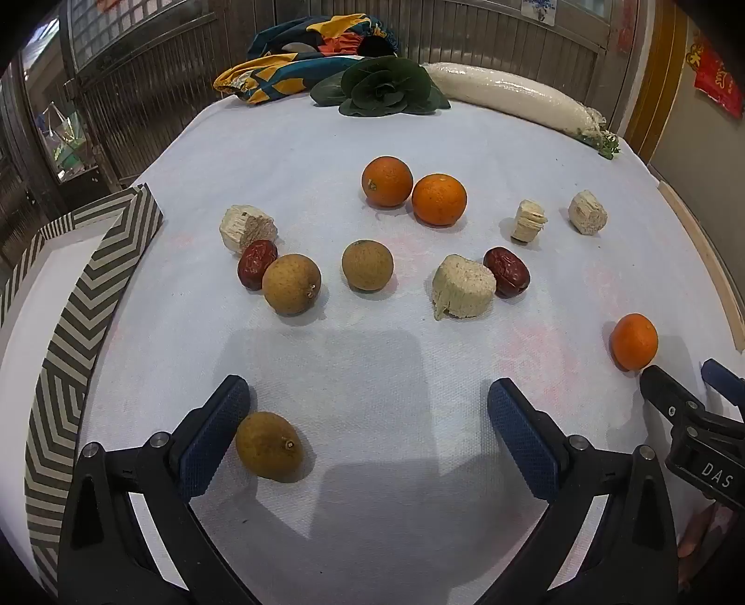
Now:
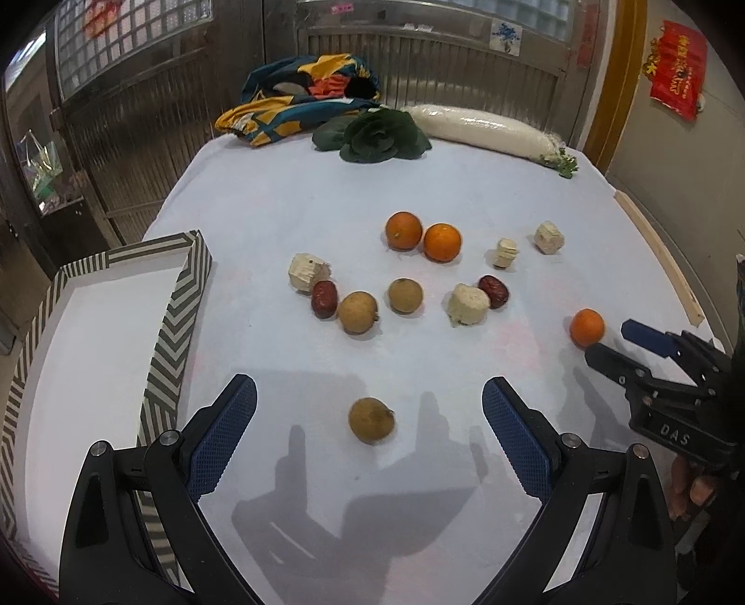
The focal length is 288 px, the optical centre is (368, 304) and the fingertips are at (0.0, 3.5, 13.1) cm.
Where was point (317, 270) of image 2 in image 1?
[253, 226]
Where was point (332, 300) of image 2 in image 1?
[262, 266]
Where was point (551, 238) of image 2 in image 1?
[591, 212]
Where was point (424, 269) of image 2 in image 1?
[410, 234]
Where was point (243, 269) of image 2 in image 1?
[190, 228]
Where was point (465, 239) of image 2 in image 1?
[472, 198]
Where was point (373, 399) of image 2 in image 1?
[275, 417]
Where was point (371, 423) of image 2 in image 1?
[255, 455]
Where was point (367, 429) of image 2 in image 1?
[250, 461]
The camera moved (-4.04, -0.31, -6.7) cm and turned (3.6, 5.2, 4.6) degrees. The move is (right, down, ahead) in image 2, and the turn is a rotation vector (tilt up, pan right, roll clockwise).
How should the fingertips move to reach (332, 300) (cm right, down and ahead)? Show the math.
Same point in image 1: (262, 266)
Lens distortion: small
Without the rotation = (262, 266) rotated by (-3.6, -5.2, -4.6) degrees = (230, 293)
Parallax in x = 230 - 332 = -102 px
Pixels from centre = 230 - 368 = -138 px
Depth = (focal length · move right - pixels from centre · move ahead) / parallax = (288 · (-4.04) - (-138) · (-6.7)) / (-102) = (-1163.52 - 924.6) / (-102) = -2088.12 / (-102) = 20.5 cm
Right of the camera = (x - centre x) · depth / focal length = (332 - 368) · 20.5 / 288 = -2.6 cm
Down from the camera = (y - centre y) · depth / focal length = (300 - 304) · 20.5 / 288 = -0.3 cm
From the fingertips = (right, down, depth) - fingertips = (-2.6, -0.3, 20.5) - (0.0, 3.5, 13.1) = (-2.6, -3.8, 7.4) cm
If I closed now, would that point be between the fingertips? no
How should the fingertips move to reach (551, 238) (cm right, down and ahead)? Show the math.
Same point in image 1: (591, 212)
Lens distortion: too large to triangulate
Depth ≈ 24.3 cm
Right of the camera ≈ 18.5 cm
Down from the camera ≈ -6.6 cm
From the fingertips = (right, down, depth) - fingertips = (18.5, -6.6, 24.3) - (0.0, 3.5, 13.1) = (18.5, -10.1, 11.2) cm
If I closed now, would that point be between the fingertips? no
